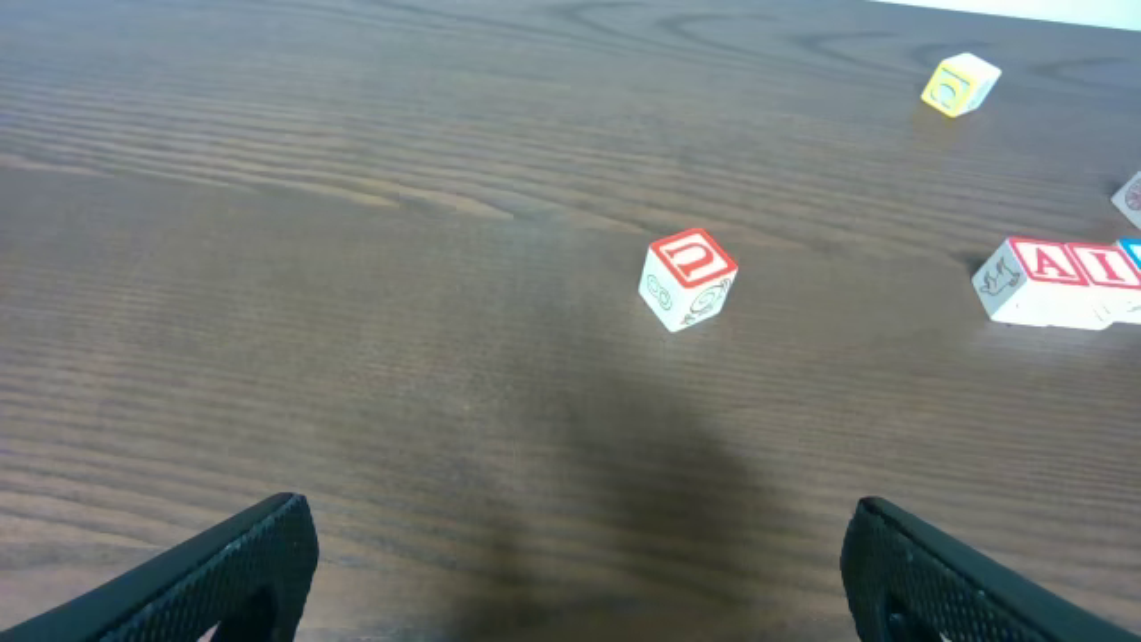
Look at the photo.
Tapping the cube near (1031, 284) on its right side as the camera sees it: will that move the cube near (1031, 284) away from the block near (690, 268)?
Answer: No.
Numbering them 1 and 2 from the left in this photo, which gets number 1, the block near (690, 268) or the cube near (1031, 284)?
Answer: The block.
